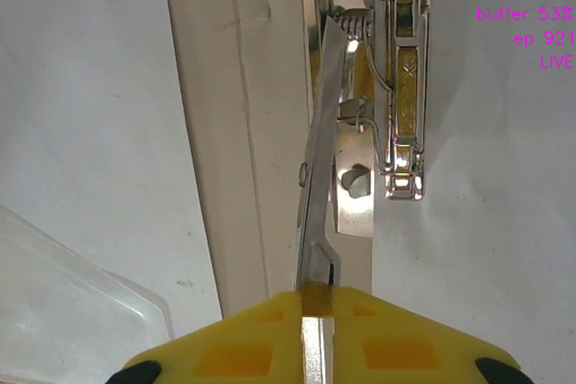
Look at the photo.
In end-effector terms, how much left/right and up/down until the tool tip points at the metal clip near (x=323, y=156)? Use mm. Right 2 millimeters, then up 24 millimeters
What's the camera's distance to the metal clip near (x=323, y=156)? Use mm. 106 millimeters
